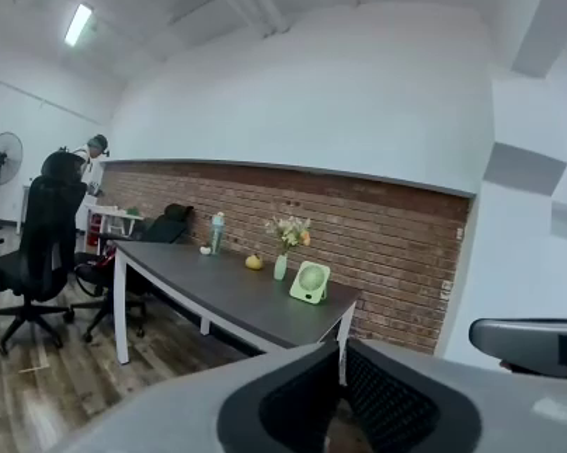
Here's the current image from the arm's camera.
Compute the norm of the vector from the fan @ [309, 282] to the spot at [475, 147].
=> 112.2 centimeters
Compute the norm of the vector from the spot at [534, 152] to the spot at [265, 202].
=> 163.2 centimeters
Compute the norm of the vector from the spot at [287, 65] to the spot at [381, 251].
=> 163.3 centimeters
